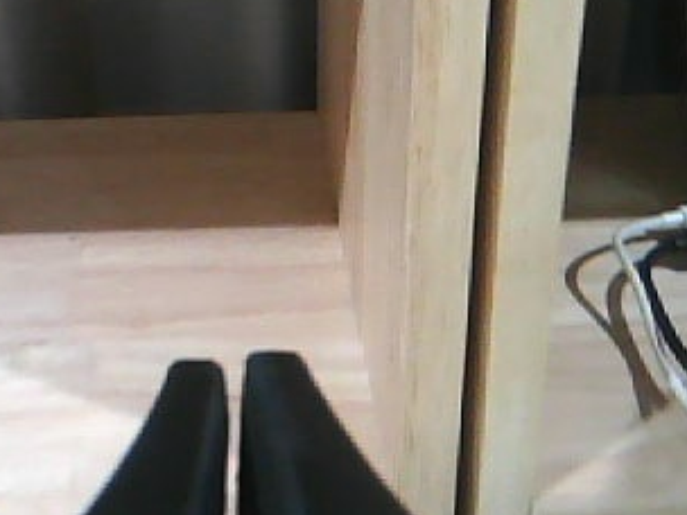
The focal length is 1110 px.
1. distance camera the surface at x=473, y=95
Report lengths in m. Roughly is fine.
0.28 metres
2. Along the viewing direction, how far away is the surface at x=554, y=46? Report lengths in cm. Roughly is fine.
27 centimetres
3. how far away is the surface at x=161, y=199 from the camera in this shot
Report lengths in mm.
506 millimetres
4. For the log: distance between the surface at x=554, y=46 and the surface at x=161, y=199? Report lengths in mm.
269 millimetres
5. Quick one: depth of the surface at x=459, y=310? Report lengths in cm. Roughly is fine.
31 centimetres
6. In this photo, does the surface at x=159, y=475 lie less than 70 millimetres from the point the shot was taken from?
no
